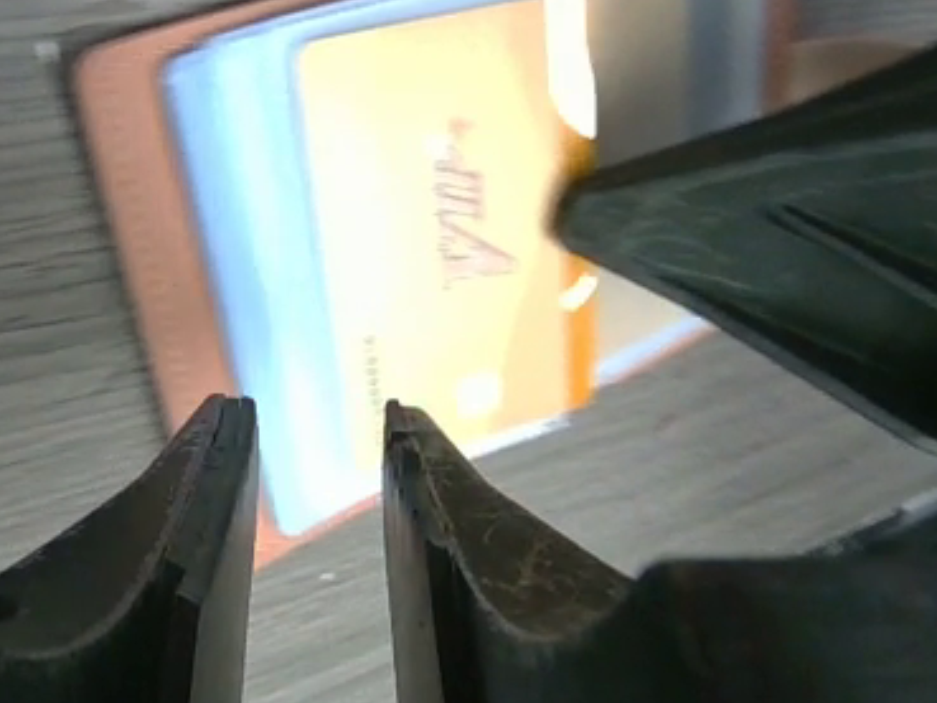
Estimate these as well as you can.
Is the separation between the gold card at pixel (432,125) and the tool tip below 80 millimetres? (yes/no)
Yes.
